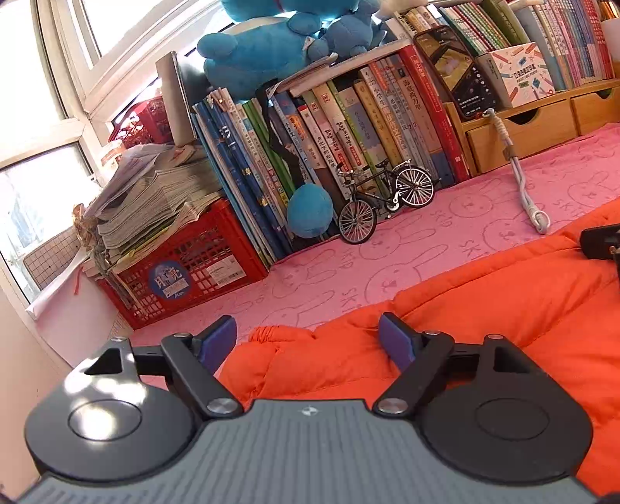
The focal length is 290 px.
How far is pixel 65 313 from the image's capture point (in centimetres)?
40.8

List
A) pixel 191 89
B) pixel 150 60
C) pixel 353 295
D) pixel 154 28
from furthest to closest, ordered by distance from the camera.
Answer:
pixel 150 60
pixel 154 28
pixel 191 89
pixel 353 295

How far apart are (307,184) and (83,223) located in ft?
1.451

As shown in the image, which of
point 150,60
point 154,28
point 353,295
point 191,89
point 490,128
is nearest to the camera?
point 353,295

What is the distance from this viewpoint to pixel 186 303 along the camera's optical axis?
0.501 meters

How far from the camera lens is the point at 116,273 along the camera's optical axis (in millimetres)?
405

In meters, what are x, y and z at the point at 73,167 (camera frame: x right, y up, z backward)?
(-0.620, 0.219, -0.547)

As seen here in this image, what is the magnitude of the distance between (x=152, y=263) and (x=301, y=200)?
0.995 ft

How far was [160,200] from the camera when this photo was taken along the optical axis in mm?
364

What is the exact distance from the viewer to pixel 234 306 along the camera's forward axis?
0.413 meters

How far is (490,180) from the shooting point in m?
0.354

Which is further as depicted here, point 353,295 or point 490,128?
point 490,128

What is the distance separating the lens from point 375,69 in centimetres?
36.2

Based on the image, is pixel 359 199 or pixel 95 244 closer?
pixel 359 199

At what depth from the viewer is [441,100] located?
36.3cm

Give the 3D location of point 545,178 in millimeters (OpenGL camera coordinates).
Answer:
(318, 97, -282)

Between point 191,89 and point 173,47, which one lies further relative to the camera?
point 173,47

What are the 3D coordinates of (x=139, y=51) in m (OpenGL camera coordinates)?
(-0.408, 0.479, -0.480)

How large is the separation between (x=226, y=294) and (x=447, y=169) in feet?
1.362

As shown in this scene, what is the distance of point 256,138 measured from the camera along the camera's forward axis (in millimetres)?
402

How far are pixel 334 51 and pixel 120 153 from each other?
0.387 m

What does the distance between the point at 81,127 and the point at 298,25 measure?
0.650 m
